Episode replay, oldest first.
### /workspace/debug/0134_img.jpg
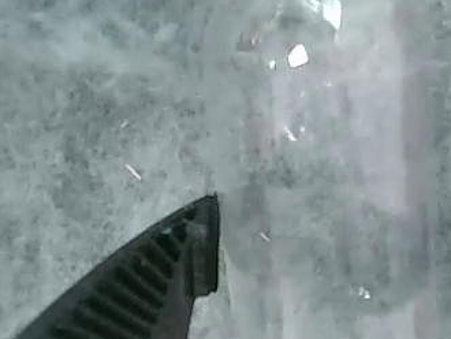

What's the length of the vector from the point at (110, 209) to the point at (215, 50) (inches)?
approx. 1.7 inches

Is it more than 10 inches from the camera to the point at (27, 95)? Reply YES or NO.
NO

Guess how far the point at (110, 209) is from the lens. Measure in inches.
approx. 5.6 inches

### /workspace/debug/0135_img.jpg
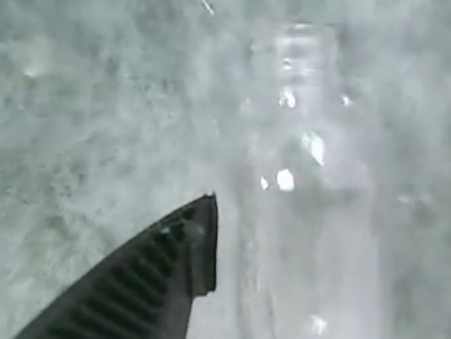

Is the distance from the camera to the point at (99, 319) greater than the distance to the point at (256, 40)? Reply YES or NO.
NO

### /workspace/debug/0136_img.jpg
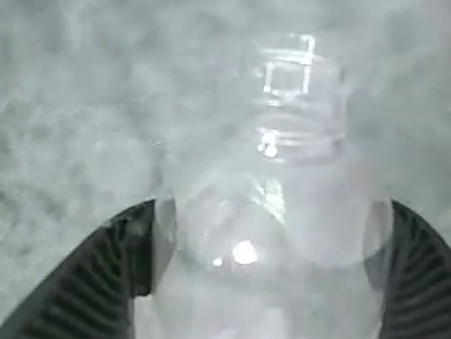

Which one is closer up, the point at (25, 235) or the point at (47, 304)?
the point at (47, 304)

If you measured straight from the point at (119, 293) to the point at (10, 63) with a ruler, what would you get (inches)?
approx. 4.0 inches

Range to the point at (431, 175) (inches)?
approx. 7.8 inches

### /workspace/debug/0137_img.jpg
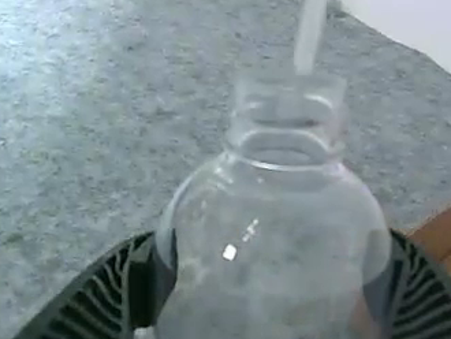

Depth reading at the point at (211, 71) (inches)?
approx. 18.1 inches

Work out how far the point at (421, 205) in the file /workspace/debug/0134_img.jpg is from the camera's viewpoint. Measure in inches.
approx. 5.8 inches

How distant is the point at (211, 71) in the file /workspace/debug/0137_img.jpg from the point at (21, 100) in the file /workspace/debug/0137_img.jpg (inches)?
approx. 5.3 inches

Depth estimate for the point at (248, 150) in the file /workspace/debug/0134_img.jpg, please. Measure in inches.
approx. 5.4 inches

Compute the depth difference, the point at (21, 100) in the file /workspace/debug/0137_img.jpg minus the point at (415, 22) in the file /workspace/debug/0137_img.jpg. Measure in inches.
approx. -5.0 inches

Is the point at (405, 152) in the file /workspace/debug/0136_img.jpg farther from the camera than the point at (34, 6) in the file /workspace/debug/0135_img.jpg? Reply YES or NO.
YES

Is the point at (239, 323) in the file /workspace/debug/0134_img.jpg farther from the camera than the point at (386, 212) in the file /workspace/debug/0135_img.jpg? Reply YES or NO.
NO

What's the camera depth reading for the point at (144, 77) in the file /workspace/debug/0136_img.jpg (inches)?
approx. 7.2 inches

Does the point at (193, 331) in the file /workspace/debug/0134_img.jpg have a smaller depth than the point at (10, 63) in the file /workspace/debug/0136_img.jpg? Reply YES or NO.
YES

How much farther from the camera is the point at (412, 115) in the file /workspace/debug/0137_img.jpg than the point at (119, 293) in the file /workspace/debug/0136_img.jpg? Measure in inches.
13.5 inches

